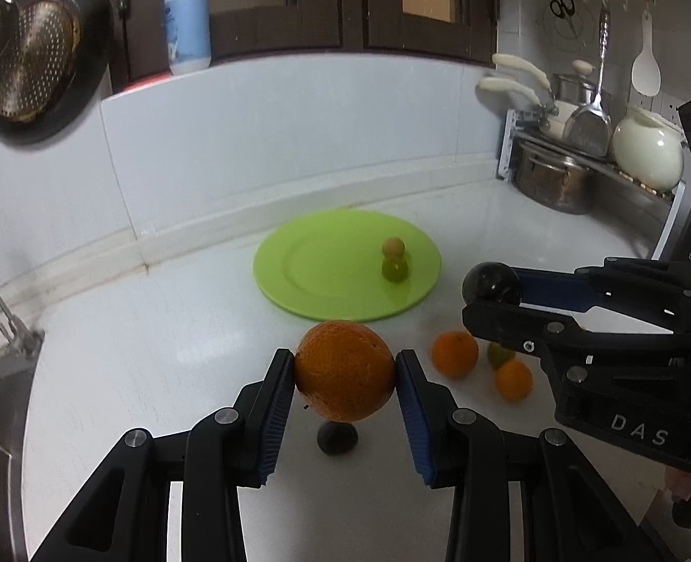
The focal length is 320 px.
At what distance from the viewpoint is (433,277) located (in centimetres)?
32.7

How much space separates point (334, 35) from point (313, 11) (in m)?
0.056

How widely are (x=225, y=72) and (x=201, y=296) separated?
0.281 meters

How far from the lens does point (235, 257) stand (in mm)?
397

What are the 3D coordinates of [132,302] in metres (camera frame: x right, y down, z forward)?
(-0.268, 0.028, 0.330)

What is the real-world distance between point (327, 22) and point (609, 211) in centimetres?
71.1

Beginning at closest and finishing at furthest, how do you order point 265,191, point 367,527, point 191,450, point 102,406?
point 191,450
point 367,527
point 102,406
point 265,191

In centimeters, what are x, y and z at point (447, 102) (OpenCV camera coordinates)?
(18.4, -32.0, 47.8)

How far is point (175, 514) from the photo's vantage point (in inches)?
6.01

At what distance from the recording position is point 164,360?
0.871 ft

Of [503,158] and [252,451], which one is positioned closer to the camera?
[252,451]

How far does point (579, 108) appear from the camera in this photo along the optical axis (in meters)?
0.387

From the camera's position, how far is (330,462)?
0.646 ft

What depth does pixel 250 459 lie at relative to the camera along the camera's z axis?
0.067 m

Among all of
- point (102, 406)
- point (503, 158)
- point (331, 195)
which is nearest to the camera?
point (102, 406)

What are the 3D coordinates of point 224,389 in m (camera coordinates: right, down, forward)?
(-0.104, 0.093, 0.244)

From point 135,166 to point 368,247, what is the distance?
12.84 inches

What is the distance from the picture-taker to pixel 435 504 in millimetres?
167

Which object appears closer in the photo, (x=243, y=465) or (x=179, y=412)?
(x=243, y=465)

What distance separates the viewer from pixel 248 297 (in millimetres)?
336

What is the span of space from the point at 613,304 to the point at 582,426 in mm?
89

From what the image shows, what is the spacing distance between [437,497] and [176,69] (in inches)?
20.09

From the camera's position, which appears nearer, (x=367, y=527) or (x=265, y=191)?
(x=367, y=527)
